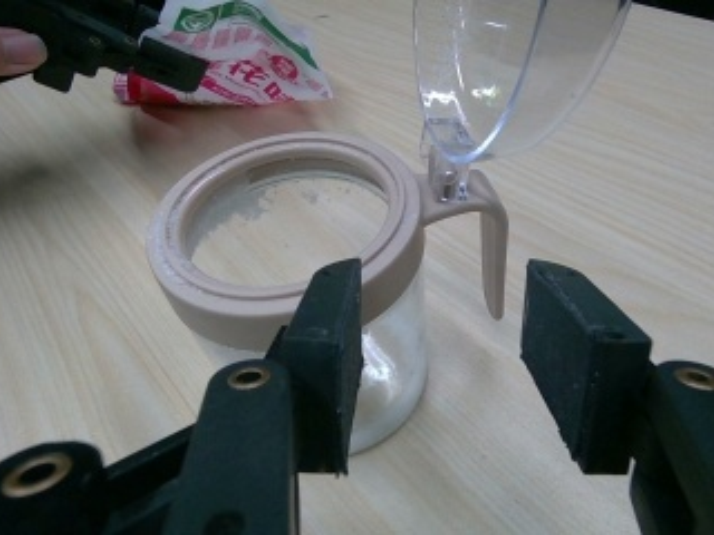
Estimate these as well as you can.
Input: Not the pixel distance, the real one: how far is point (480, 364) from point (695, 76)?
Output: 31.0 centimeters
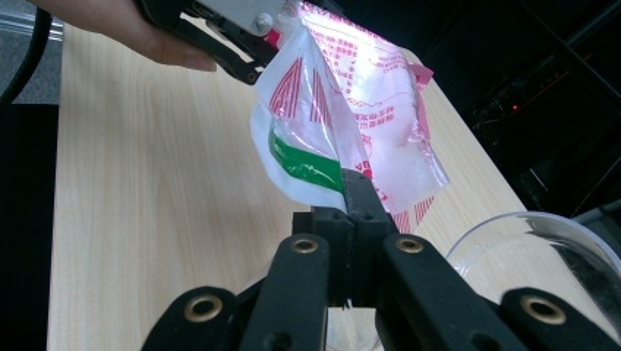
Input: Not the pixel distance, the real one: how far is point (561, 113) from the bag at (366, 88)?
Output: 180.8 centimeters
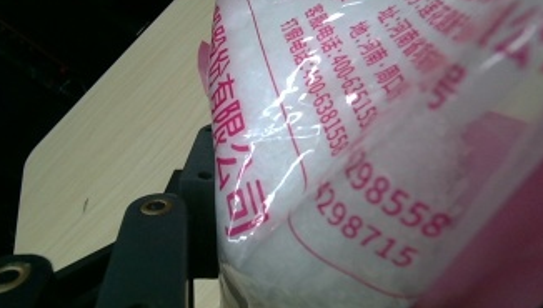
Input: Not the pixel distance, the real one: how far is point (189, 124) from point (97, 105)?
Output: 20.3 centimeters
